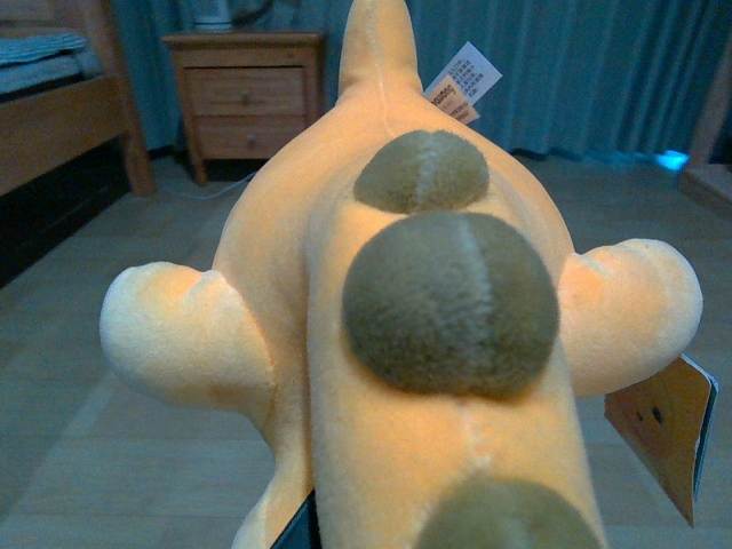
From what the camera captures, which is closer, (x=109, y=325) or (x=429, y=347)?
(x=429, y=347)

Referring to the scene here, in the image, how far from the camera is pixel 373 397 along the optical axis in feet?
0.17

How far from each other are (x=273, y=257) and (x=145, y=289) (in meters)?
0.04

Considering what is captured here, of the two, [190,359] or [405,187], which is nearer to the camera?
[405,187]

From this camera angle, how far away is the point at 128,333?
0.391ft

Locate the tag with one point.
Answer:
(463, 80)

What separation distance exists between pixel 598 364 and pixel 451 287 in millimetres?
95

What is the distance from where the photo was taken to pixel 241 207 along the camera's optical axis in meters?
0.13

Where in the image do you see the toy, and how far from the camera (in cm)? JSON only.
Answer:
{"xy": [423, 310], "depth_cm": 4.8}

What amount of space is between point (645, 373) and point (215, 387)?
0.12 meters

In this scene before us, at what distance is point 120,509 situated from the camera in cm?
63.9

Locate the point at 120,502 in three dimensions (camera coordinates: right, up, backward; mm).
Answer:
(-351, -321, -647)

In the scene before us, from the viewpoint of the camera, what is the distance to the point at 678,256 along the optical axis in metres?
0.13

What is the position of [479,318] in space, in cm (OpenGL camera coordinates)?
(1.2, -0.4, -4.8)

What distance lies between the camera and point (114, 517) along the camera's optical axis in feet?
2.06

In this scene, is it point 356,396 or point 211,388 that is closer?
point 356,396

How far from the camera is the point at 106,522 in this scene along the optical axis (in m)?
0.62

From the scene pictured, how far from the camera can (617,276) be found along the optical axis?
126 millimetres
